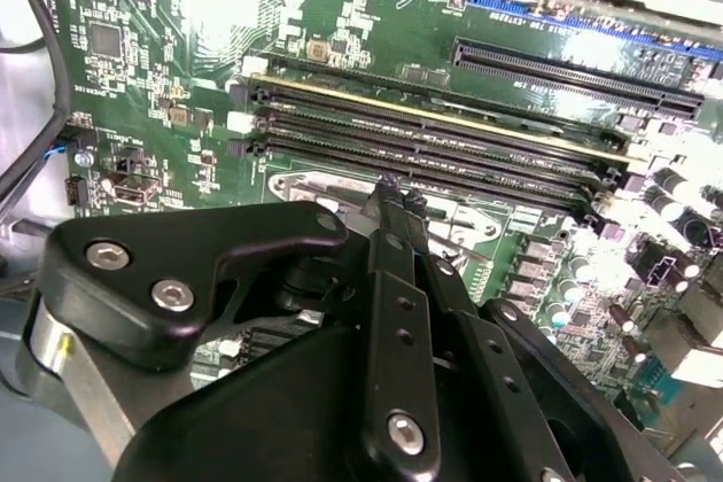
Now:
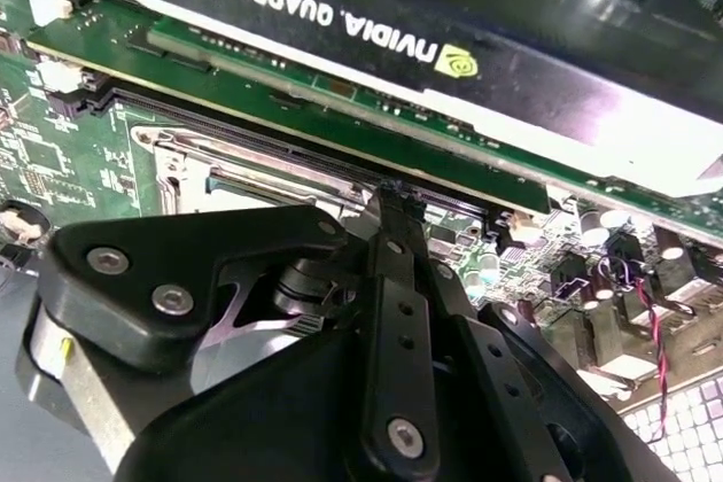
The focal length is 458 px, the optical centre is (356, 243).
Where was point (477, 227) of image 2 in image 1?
[566, 230]
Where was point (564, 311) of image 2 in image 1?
[653, 312]
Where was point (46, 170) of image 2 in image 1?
hidden
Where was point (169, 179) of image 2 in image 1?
hidden
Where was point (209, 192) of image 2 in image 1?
hidden
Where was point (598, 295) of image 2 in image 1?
[686, 273]
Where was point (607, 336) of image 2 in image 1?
[706, 315]
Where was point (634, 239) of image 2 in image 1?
[701, 216]
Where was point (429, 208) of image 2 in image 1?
[525, 215]
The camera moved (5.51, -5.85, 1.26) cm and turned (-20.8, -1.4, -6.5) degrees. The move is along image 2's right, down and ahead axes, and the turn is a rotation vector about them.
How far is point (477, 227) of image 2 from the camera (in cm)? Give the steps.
Match in image 1: (566, 230)
Lens distortion: small
Corrected for the turn = (566, 230) rotated by (20.8, 1.4, 6.5) degrees = (605, 81)
Parallax in y = 81 - 227 = -146 px
Pixels from centre = 81 - 243 = -162 px
Depth = (focal length * move down - pixels from centre * move ahead) / parallax = (458 * (-5.85) - (-162) * 1.26) / (-146) = (-2679.3 - (-204.12)) / (-146) = -2475.18 / (-146) = 17.0 cm
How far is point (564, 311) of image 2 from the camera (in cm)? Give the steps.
Match in image 1: (653, 312)
Lens distortion: small
Corrected for the turn = (653, 312) rotated by (20.8, 1.4, 6.5) degrees = (668, 179)
Parallax in y = 179 - 311 = -132 px
Pixels from centre = 179 - 243 = -64 px
Depth = (focal length * move down - pixels from centre * move ahead) / parallax = (458 * (-5.85) - (-64) * 1.26) / (-132) = (-2679.3 - (-80.64)) / (-132) = -2598.66 / (-132) = 19.7 cm
